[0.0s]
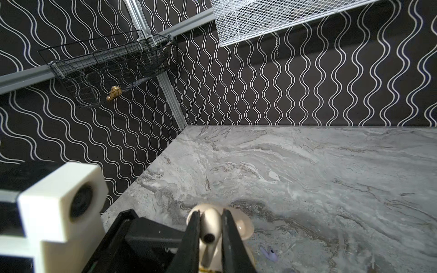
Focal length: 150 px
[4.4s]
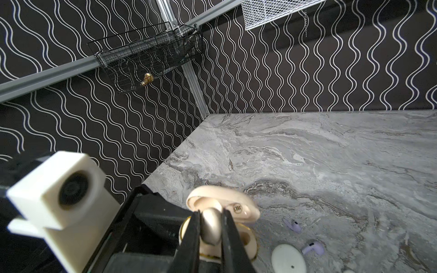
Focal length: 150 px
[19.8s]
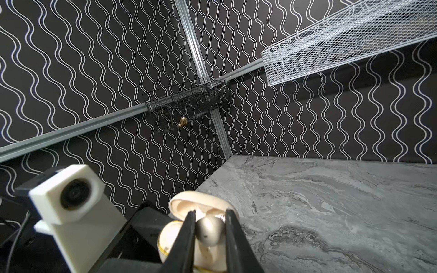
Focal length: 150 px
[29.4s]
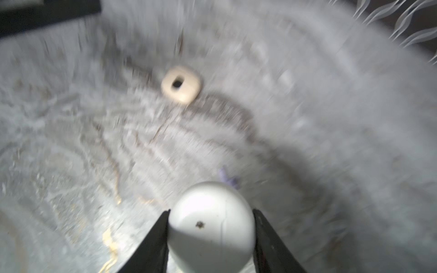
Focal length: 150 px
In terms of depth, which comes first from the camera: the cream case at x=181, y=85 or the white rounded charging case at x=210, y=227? the white rounded charging case
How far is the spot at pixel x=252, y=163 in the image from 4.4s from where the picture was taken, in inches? 17.6 inches
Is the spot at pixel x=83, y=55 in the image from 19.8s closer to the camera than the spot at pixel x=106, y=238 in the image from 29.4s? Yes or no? no
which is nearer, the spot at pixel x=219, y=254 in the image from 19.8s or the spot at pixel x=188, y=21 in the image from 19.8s the spot at pixel x=219, y=254 in the image from 19.8s
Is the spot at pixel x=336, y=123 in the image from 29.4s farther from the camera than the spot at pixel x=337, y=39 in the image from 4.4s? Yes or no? no
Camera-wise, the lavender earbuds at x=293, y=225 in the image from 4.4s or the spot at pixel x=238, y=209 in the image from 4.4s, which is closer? the spot at pixel x=238, y=209 in the image from 4.4s
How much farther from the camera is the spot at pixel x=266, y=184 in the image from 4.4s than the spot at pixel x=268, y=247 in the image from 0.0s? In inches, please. 3.6 inches
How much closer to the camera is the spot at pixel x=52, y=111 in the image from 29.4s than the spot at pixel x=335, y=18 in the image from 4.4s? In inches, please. 8.0 inches
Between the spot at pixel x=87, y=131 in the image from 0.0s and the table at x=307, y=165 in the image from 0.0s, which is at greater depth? the spot at pixel x=87, y=131 in the image from 0.0s
